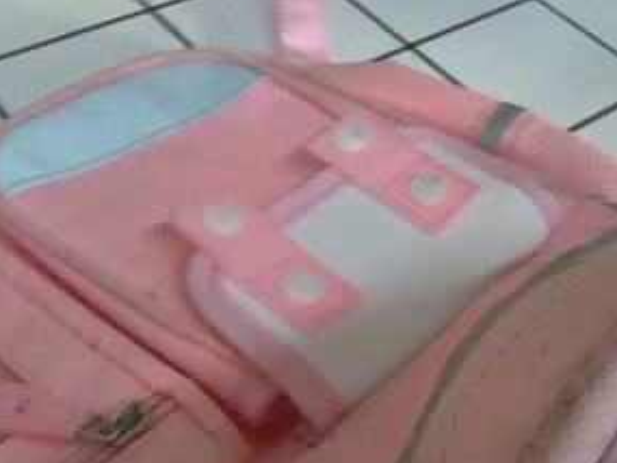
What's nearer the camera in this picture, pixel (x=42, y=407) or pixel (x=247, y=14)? Closer: pixel (x=42, y=407)
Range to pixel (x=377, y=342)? Pixel (x=377, y=342) sits about 9 inches away.
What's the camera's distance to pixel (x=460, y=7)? 20 inches or so.
